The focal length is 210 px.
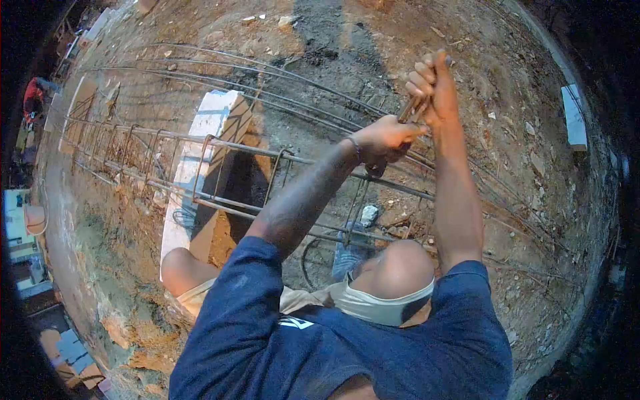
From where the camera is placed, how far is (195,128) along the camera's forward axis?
0.439m

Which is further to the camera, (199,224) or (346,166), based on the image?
(199,224)

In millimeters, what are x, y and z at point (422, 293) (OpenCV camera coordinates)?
(133, 127, 226)

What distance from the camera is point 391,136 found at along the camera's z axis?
0.909 feet

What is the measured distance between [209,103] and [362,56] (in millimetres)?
591

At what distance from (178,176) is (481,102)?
1167mm

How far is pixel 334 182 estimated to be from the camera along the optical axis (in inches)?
11.84

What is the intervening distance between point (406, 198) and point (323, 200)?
0.437 metres

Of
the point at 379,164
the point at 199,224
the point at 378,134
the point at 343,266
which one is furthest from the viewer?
the point at 343,266

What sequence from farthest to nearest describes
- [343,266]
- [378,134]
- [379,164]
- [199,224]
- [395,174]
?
[395,174], [343,266], [199,224], [379,164], [378,134]

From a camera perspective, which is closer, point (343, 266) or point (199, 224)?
point (199, 224)

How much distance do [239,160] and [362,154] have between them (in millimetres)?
495

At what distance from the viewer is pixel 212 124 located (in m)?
0.446

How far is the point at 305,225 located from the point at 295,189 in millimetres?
52

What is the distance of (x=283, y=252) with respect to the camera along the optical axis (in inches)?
10.38

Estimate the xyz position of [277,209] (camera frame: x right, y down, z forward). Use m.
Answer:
(-0.058, 0.015, 0.265)

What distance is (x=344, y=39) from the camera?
0.658 m

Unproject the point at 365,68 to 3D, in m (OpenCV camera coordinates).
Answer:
(0.166, -0.486, 0.654)

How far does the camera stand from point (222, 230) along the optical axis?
2.157 ft

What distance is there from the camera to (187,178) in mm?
445

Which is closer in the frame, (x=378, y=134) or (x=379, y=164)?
(x=378, y=134)

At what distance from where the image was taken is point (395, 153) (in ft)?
1.048

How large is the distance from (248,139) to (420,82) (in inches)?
22.05
